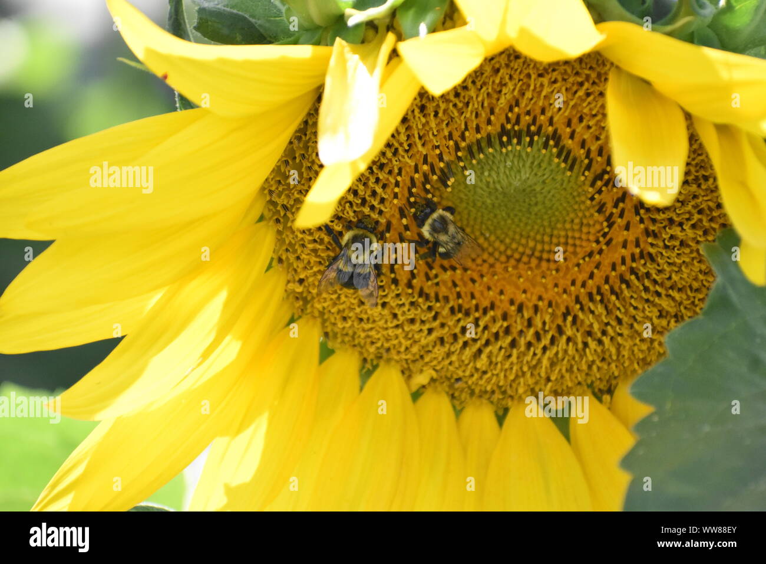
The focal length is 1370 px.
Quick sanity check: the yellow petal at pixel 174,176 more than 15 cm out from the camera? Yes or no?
Yes
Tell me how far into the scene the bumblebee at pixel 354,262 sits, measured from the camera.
~29.9 cm
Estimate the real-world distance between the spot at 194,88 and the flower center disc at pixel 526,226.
~8.9 cm
